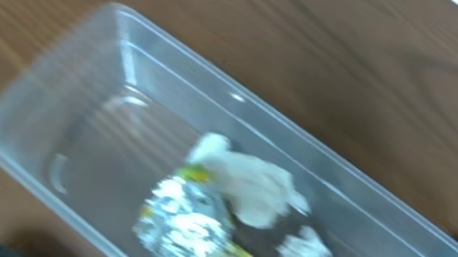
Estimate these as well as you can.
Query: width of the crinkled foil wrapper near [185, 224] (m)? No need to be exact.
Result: 0.06 m
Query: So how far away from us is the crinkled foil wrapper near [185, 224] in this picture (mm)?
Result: 313 mm
